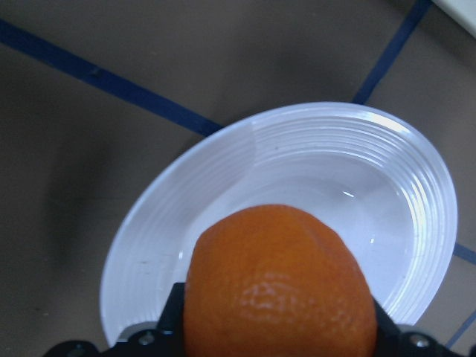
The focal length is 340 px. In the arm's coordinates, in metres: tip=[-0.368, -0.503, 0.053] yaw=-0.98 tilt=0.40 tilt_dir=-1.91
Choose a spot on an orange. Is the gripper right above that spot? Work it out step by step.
Orange: at (277, 286)
Where the gripper would land: (235, 232)
Gap right in the picture: about -0.010 m, after correcting for the viewing angle (in raw pixels, the point is right of the landing spot)
Gap up in the picture: about 0.044 m, after correcting for the viewing angle (in raw pixels, the point is below the landing spot)
Picture right, in the arm's axes = (cos(yaw), sin(yaw)) = (cos(-0.98), sin(-0.98)) = (0.557, -0.830)
Picture up, in the arm's axes = (-sin(yaw), cos(yaw)) = (0.830, 0.557)
Move = gap right * picture right + gap up * picture up = -0.010 * (0.557, -0.830) + 0.044 * (0.830, 0.557) = (0.031, 0.033) m
New position = tip + move = (-0.368, -0.503) + (0.031, 0.033) = (-0.337, -0.470) m
Distance to move = sqrt(0.031^2 + 0.033^2) = 0.045 m
Lined up (within 0.02 m)? 0.045 >= 0.02, so no
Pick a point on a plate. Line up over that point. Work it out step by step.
Plate: at (346, 163)
Where the gripper would land: (235, 232)
Gap right in the picture: about 0.063 m
Gap up in the picture: about 0.045 m
Picture right, in the arm's axes = (cos(yaw), sin(yaw)) = (cos(-0.98), sin(-0.98)) = (0.557, -0.830)
Picture up, in the arm's axes = (-sin(yaw), cos(yaw)) = (0.830, 0.557)
Move = gap right * picture right + gap up * picture up = 0.063 * (0.557, -0.830) + 0.045 * (0.830, 0.557) = (0.072, -0.027) m
New position = tip + move = (-0.368, -0.503) + (0.072, -0.027) = (-0.296, -0.530) m
Distance to move = sqrt(0.072^2 + (-0.027)^2) = 0.077 m
Lined up already (within 0.02 m)? 0.077 >= 0.02, so no
